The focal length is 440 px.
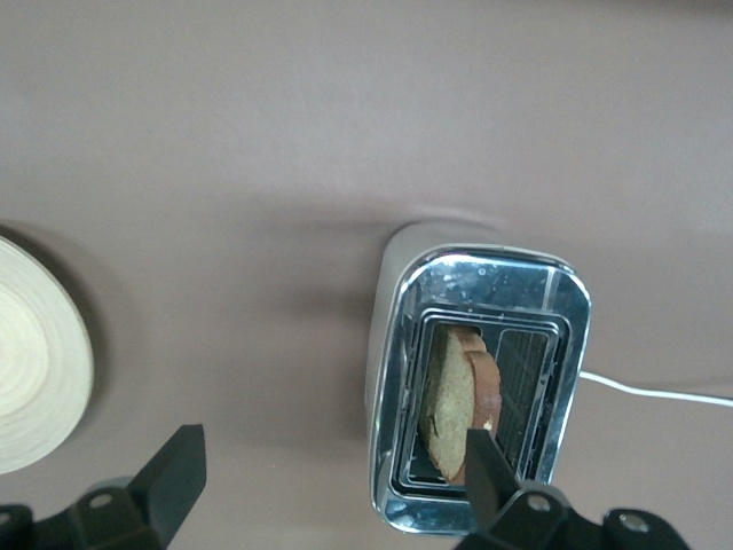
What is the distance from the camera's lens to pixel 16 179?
0.473 m

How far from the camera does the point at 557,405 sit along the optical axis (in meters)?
0.346

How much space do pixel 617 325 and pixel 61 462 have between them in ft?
2.319

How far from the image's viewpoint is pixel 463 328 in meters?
0.338

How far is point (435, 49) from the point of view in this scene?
455mm

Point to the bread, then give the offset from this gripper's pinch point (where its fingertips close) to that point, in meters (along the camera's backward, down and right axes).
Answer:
[457, 394], offset (-0.148, 0.023, 0.073)

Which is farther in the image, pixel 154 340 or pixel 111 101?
pixel 154 340

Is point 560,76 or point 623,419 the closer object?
point 560,76

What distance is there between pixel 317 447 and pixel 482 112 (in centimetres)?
43.8

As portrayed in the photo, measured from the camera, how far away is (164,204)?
0.483 meters

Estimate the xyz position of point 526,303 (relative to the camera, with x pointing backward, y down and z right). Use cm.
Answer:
(-32.5, 1.9, 11.5)

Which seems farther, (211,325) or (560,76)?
(211,325)

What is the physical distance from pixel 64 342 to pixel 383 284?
0.363m

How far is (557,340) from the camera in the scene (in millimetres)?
336

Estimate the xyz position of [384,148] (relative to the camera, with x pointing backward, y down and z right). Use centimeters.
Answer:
(-47.6, -13.8, 1.6)

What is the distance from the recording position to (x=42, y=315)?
0.484 metres

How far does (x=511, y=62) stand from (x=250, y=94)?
0.901 ft

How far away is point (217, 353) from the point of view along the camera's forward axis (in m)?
0.523
